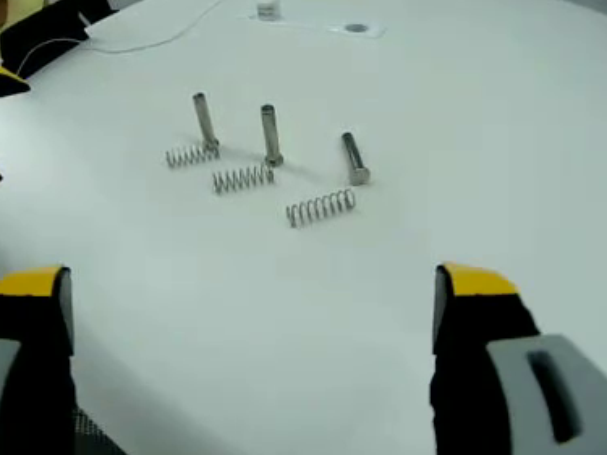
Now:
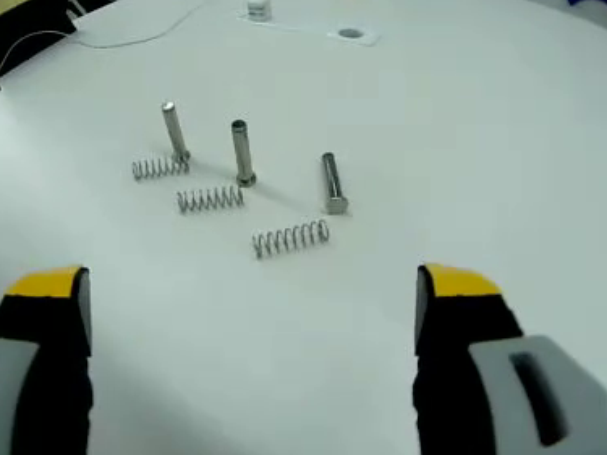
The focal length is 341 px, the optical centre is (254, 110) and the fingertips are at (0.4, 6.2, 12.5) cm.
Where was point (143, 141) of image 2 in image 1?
[174, 131]
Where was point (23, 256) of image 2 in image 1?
[62, 244]
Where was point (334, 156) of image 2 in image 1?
[352, 135]
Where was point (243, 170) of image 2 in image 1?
[271, 152]
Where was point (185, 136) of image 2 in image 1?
[213, 124]
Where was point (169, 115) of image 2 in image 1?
[199, 101]
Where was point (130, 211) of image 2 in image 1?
[165, 195]
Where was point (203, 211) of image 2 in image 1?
[236, 189]
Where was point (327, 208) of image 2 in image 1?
[351, 179]
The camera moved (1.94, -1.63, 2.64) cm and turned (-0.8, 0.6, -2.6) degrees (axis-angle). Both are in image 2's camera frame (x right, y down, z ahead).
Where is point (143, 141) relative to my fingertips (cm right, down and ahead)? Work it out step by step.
In image 1: (174, 131)
Lens distortion: too large to triangulate
Depth by eye ≈ 33.7 cm
Right of the camera ≈ -11.5 cm
Down from the camera ≈ 3.2 cm
Offset = (right, down, depth) - fingertips = (-11.5, 3.2, 33.7) - (0.4, 6.2, 12.5) = (-11.9, -3.0, 21.2) cm
Would closing now pinch that exact spot? no
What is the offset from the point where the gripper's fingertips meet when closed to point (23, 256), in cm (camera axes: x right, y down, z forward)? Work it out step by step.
In image 1: (62, 244)
Lens distortion: too large to triangulate
Depth by eye ≈ 21.6 cm
Right of the camera ≈ -19.2 cm
Down from the camera ≈ 12.1 cm
Offset = (right, down, depth) - fingertips = (-19.2, 12.1, 21.6) - (0.4, 6.2, 12.5) = (-19.6, 5.9, 9.1) cm
Would closing now pinch that exact spot? no
